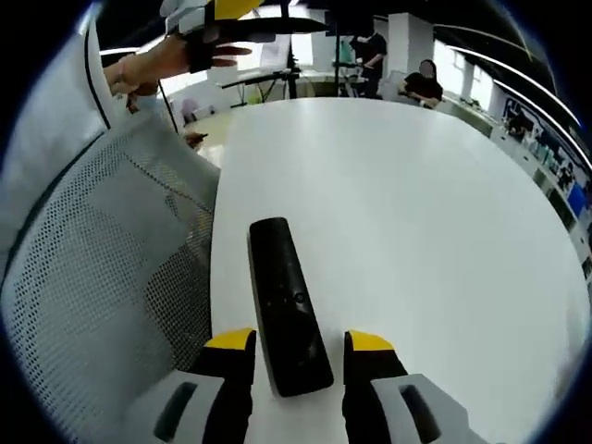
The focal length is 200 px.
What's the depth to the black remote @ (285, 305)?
0.125 metres
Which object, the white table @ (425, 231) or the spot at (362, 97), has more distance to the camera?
The spot at (362, 97)
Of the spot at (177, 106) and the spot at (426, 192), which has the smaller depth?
The spot at (426, 192)
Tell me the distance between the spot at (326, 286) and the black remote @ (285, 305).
0.048 metres
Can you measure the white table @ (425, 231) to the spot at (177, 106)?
4.073 metres
